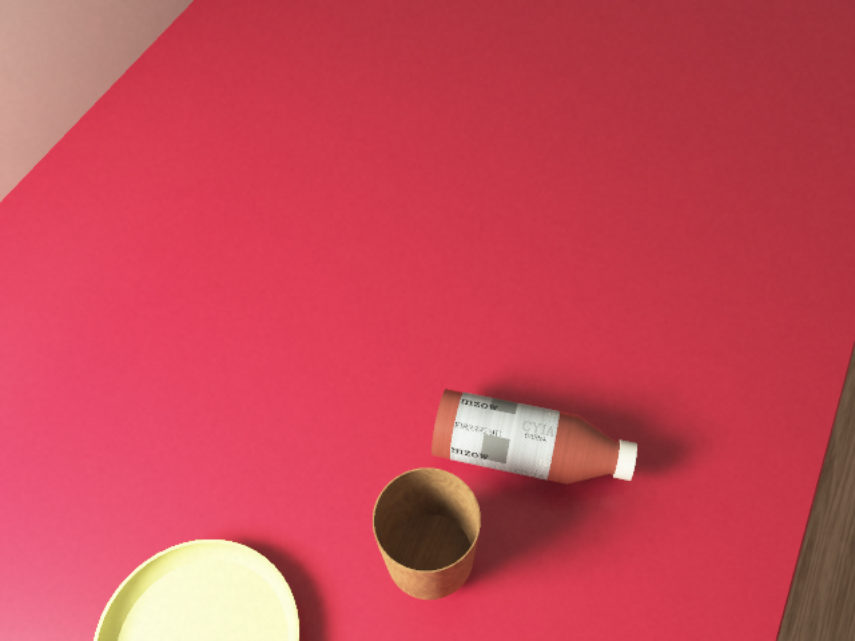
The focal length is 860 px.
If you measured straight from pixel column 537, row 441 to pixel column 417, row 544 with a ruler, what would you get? 12.5 cm
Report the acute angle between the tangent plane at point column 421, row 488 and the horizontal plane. 88°
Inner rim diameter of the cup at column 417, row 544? 7.3 cm
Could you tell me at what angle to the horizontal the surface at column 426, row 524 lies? 0°
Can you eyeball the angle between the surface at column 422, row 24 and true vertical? 90°
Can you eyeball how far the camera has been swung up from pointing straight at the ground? 32°
